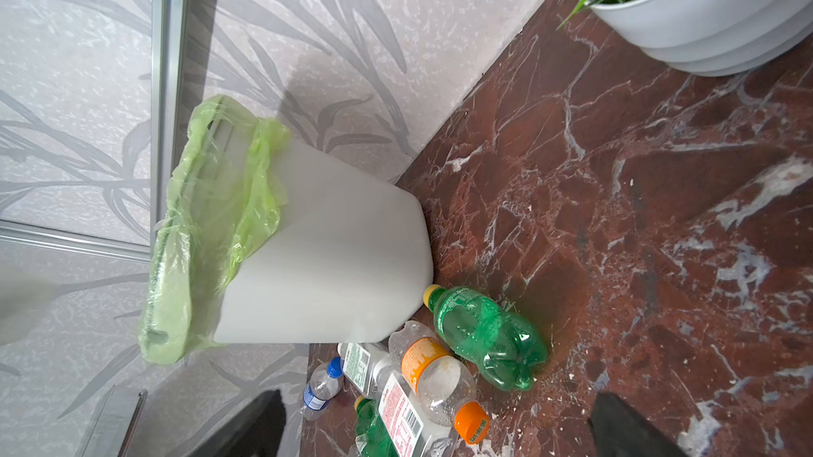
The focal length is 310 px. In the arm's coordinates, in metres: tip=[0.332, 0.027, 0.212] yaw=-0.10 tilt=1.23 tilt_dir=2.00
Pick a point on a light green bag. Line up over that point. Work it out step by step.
Light green bag: pixel (224, 196)
Where the gripper would land: (689, 400)
Error right in the image ≈ -0.224 m
Error up in the image ≈ 0.161 m
Image right, in the arm's axes = (cos(yaw), sin(yaw)) = (cos(-0.10), sin(-0.10)) = (0.995, -0.100)
Image up, in the arm's axes = (-sin(yaw), cos(yaw)) = (0.100, 0.995)
Move = error right × image right + error up × image up = -0.224 × (0.995, -0.100) + 0.161 × (0.100, 0.995) = (-0.207, 0.183) m
Target = tip + move = (0.332, 0.027) + (-0.207, 0.183) = (0.125, 0.210) m
Length of the move = √((-0.207)² + 0.183²) = 0.276 m
Lined up before moving (within 0.02 m)? 0.276 ≥ 0.02, so no
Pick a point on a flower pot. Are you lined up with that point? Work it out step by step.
Flower pot: pixel (746, 7)
Where the gripper would land: (689, 400)
Error right in the image ≈ 0.105 m
Error up in the image ≈ 0.167 m
Image right, in the arm's axes = (cos(yaw), sin(yaw)) = (cos(-0.10), sin(-0.10)) = (0.995, -0.100)
Image up, in the arm's axes = (-sin(yaw), cos(yaw)) = (0.100, 0.995)
Move = error right × image right + error up × image up = 0.105 × (0.995, -0.100) + 0.167 × (0.100, 0.995) = (0.121, 0.156) m
Target = tip + move = (0.332, 0.027) + (0.121, 0.156) = (0.453, 0.183) m
Length of the move = √(0.121² + 0.156²) = 0.197 m
Lined up (within 0.02 m)? 0.197 ≥ 0.02, so no
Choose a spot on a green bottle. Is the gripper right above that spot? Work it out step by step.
Green bottle: pixel (375, 447)
Where the gripper would land: (689, 400)
Error right in the image ≈ -0.342 m
Error up in the image ≈ -0.046 m
Image right, in the arm's axes = (cos(yaw), sin(yaw)) = (cos(-0.10), sin(-0.10)) = (0.995, -0.100)
Image up, in the arm's axes = (-sin(yaw), cos(yaw)) = (0.100, 0.995)
Move = error right × image right + error up × image up = -0.342 × (0.995, -0.100) + (-0.046) × (0.100, 0.995) = (-0.345, -0.012) m
Target = tip + move = (0.332, 0.027) + (-0.345, -0.012) = (-0.013, 0.015) m
Length of the move = √((-0.345)² + (-0.012)²) = 0.345 m
Lined up (within 0.02 m)? 0.345 ≥ 0.02, so no
